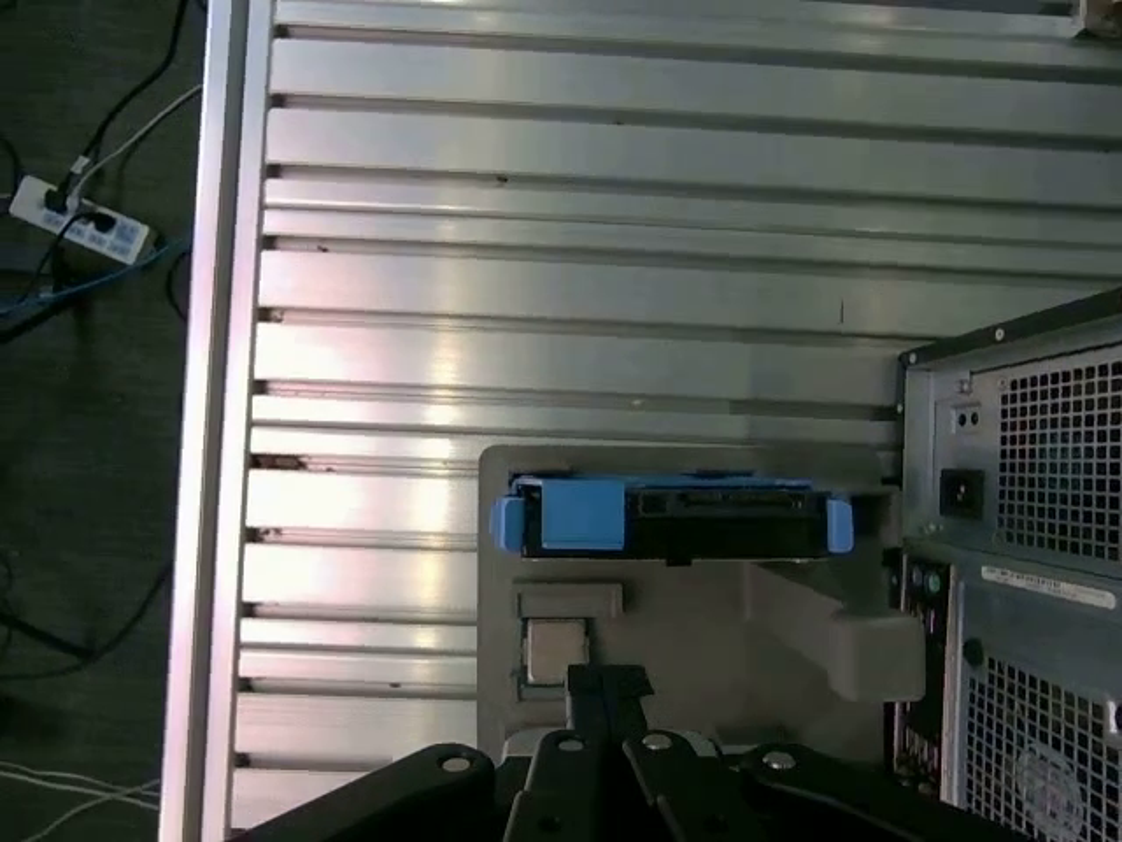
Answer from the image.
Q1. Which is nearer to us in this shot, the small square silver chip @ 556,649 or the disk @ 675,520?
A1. Looks like the disk.

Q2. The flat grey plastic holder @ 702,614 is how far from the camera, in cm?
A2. That's 37.0 centimeters.

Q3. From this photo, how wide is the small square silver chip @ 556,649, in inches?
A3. roughly 1.3 inches

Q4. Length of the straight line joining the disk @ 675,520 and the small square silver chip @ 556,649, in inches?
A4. That's roughly 6.4 inches.

